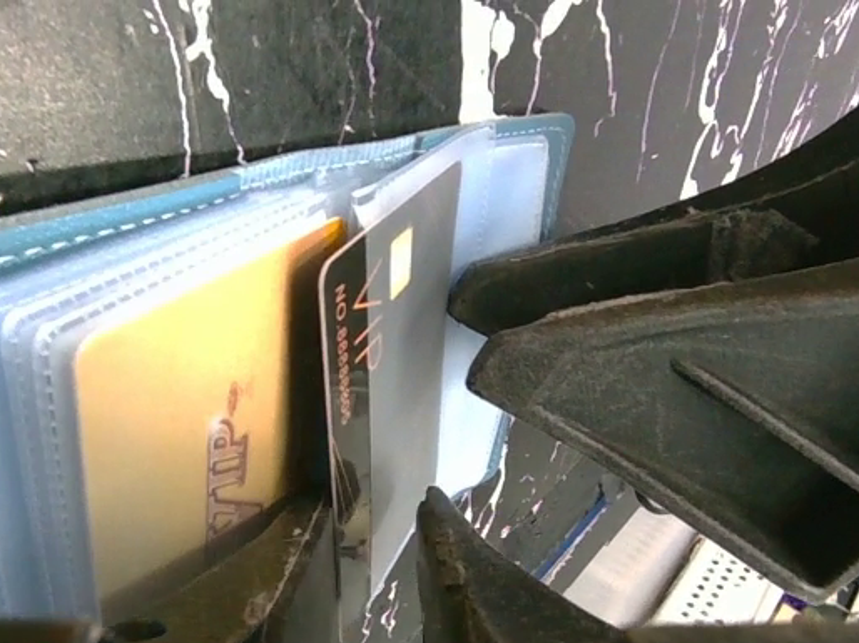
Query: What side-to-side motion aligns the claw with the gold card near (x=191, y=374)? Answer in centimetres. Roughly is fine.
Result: 2 centimetres left
